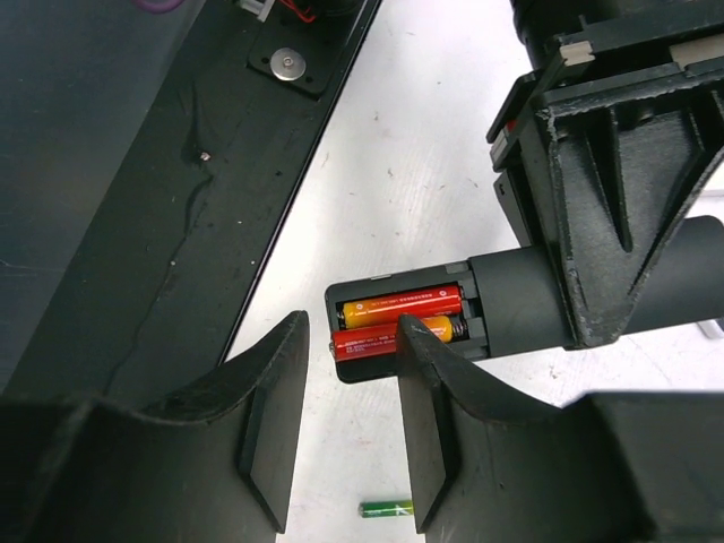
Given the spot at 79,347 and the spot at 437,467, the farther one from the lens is the spot at 79,347.
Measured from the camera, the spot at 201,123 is 14.5in away.
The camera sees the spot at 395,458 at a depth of 14.1in.
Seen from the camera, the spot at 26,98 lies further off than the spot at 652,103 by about 7.8in.
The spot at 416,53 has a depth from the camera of 16.1in.
